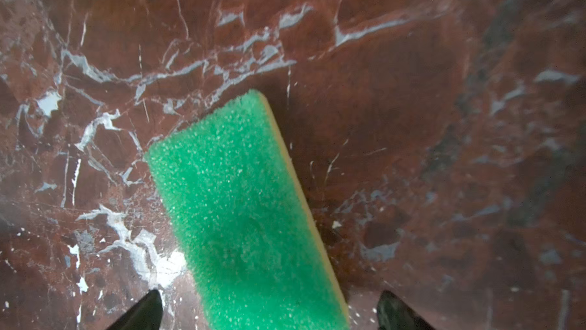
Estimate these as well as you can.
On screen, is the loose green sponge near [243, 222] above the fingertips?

Yes

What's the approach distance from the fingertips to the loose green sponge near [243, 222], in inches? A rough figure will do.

1 in

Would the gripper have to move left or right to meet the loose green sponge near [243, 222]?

Left

